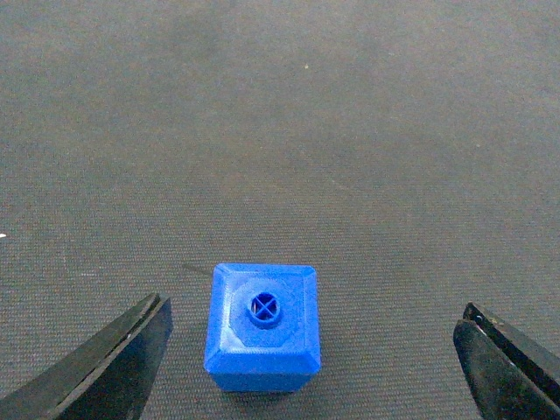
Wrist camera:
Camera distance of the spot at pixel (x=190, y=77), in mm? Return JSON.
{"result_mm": 327}
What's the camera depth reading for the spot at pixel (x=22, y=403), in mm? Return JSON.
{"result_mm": 62}
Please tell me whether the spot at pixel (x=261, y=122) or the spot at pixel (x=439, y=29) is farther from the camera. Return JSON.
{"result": "spot at pixel (x=439, y=29)"}
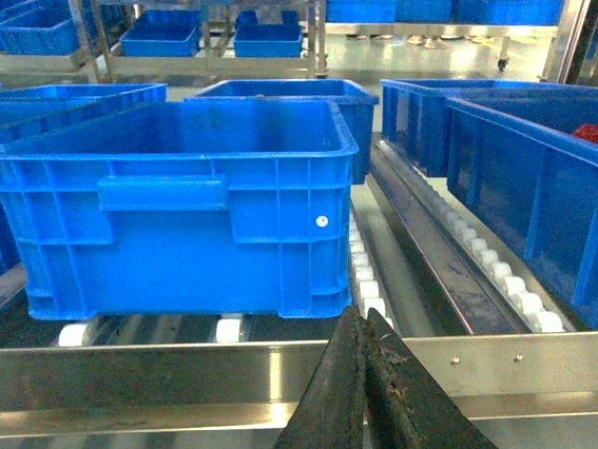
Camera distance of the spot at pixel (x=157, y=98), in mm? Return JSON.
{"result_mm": 1074}
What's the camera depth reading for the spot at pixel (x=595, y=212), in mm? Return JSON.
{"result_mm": 356}
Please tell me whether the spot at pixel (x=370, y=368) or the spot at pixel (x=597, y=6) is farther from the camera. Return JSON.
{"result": "spot at pixel (x=597, y=6)"}
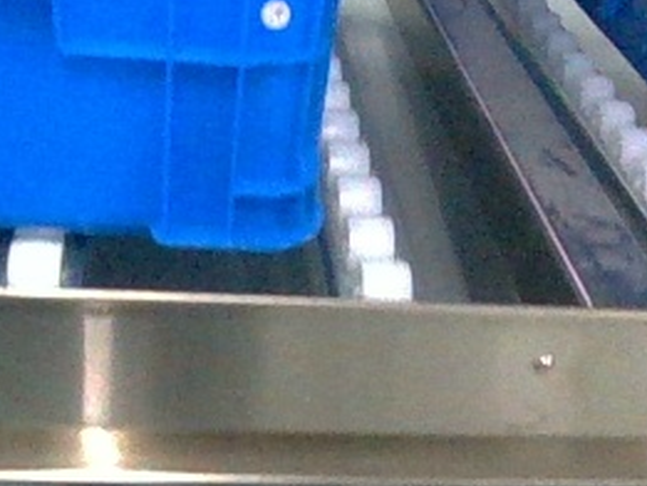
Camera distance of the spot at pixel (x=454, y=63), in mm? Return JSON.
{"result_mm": 633}
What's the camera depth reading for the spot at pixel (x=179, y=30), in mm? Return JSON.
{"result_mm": 356}
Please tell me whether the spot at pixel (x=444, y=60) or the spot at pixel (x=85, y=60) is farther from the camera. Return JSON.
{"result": "spot at pixel (x=444, y=60)"}
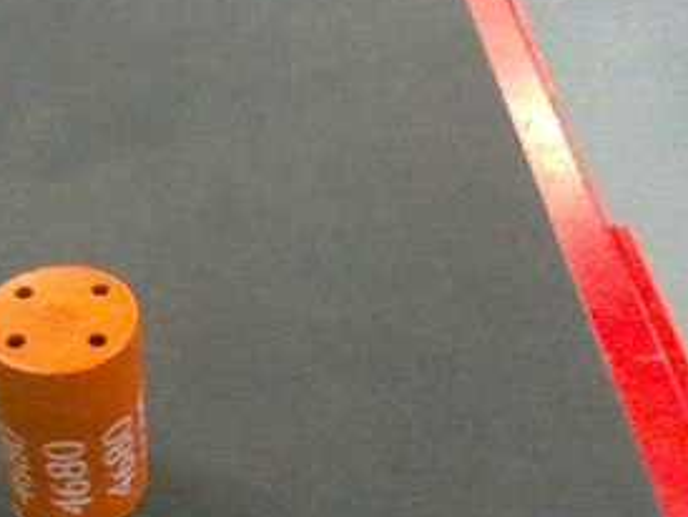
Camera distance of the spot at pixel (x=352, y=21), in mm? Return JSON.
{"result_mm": 629}
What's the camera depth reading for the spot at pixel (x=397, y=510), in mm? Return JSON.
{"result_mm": 330}
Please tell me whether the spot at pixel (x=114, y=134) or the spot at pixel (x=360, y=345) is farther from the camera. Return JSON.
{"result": "spot at pixel (x=114, y=134)"}
